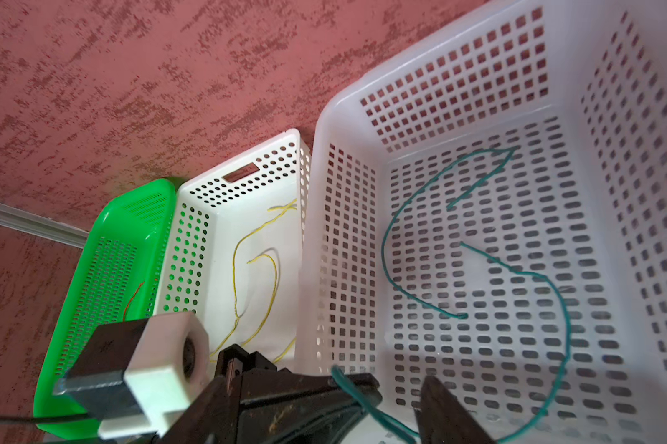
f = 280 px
How far do I shift left or right to line up with the white basket seen at x=579, y=77? Answer: right: 22.7 cm
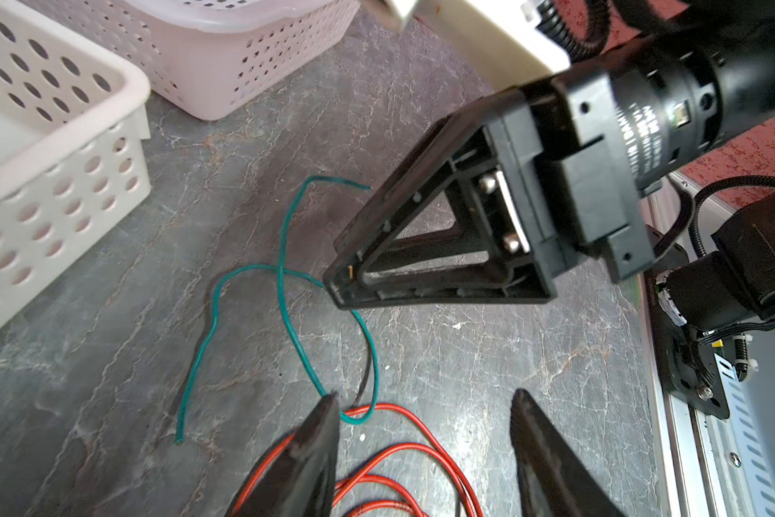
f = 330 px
How far do I shift left or right to line up with the white basket seen at x=51, y=98? Answer: left: 19.9 cm
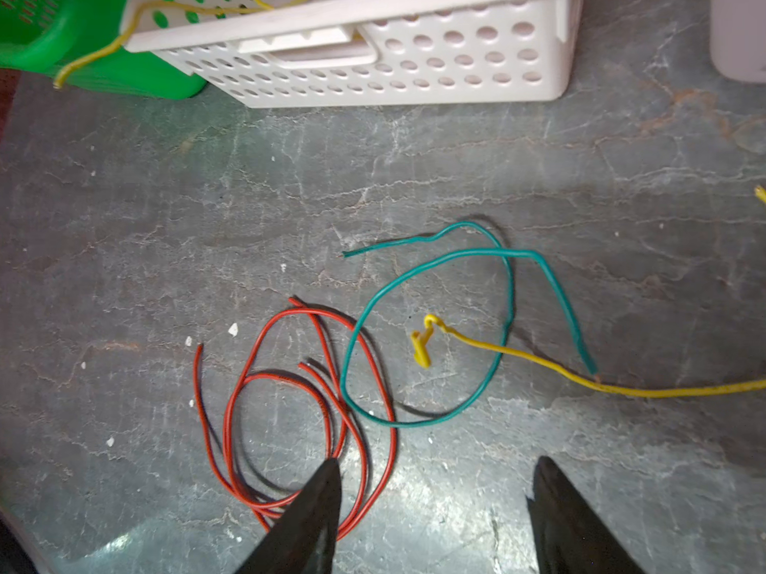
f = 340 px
How far do I shift left or right to line up with the green basket seen at x=64, y=31? Answer: left: 21.8 cm
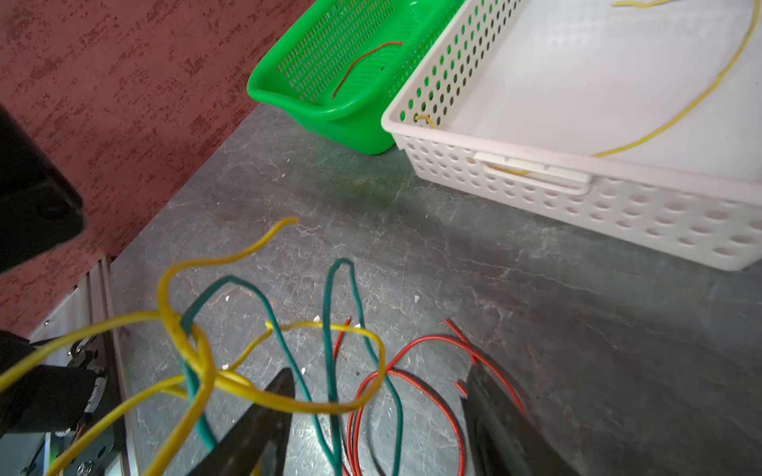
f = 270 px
How far do I shift left or right to line up with the yellow length seen at x=644, y=139? Answer: right: 21.4 cm
